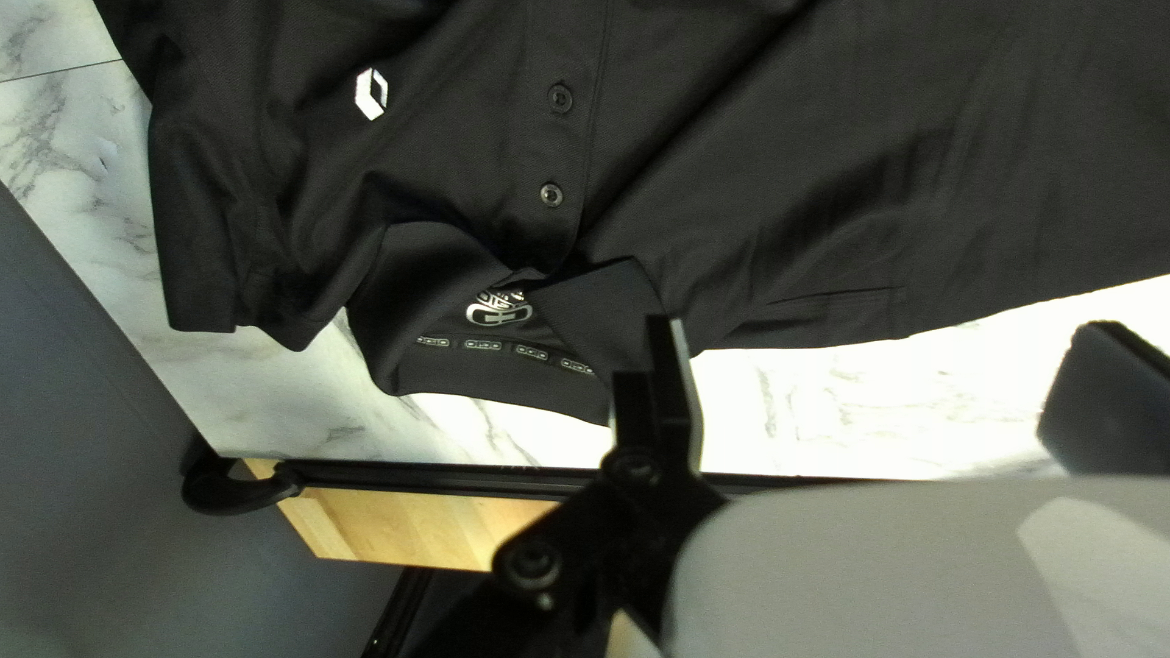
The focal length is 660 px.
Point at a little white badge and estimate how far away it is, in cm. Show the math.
Location: (372, 94)
Edges: (369, 119), (373, 67)
Size in the image = sqrt((373 - 369)^2 + (119 - 67)^2) = 52 px
Actual size: about 2.2 cm
Depth = focal length * actual size / size in the image = 660 * 2.2 / 52 = 27.9 cm
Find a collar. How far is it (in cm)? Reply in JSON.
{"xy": [415, 293], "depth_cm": 36.4}
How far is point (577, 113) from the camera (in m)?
0.297
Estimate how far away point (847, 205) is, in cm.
29.8
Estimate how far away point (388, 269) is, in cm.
35.9
